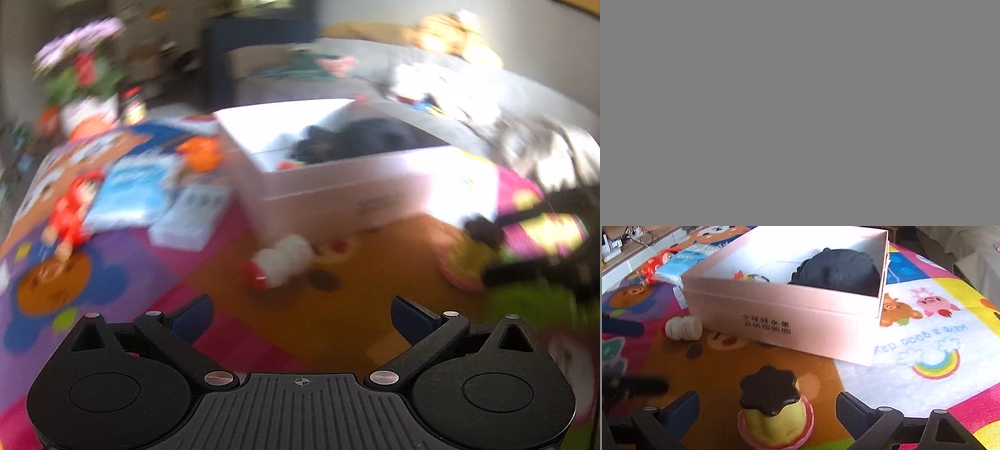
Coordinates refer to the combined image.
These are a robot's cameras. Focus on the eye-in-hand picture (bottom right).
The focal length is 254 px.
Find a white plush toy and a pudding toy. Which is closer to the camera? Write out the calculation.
White plush toy: pixel (683, 327), depth ≈ 25.8 cm
Pudding toy: pixel (773, 414), depth ≈ 13.8 cm
Depths: 13.8 < 25.8
Closer to the camera: pudding toy
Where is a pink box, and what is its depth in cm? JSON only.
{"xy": [780, 312], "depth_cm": 21.4}
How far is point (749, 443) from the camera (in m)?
0.159
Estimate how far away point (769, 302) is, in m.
0.213
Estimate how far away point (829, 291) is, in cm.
18.3
